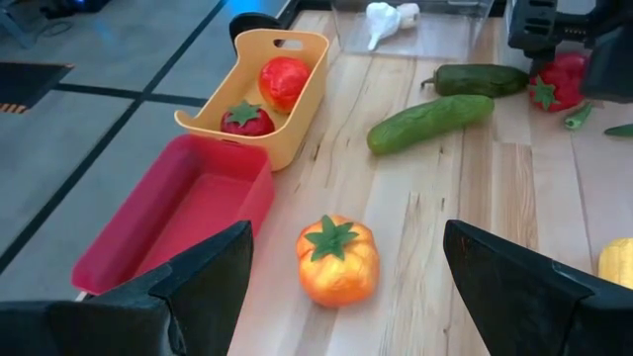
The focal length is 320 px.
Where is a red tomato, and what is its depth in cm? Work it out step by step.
Location: (284, 74)
Edges: (269, 104), (292, 59)
Size in the image = sqrt((292 - 269)^2 + (104 - 59)^2) = 51 px
True size: about 6.9 cm
Depth = focal length * true size / size in the image = 320 * 6.9 / 51 = 43.3 cm
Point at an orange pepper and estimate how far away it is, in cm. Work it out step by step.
Location: (337, 252)
Edges: (332, 215), (344, 305)
Size in the image = sqrt((344 - 332)^2 + (305 - 215)^2) = 91 px
True size: about 7.7 cm
Depth = focal length * true size / size in the image = 320 * 7.7 / 91 = 27.1 cm
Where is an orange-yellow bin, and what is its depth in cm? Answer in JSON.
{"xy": [258, 49], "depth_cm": 47.6}
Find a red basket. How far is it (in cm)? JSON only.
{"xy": [205, 189], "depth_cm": 40.1}
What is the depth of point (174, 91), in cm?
193.8
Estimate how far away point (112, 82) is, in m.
2.08
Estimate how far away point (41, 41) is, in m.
2.56
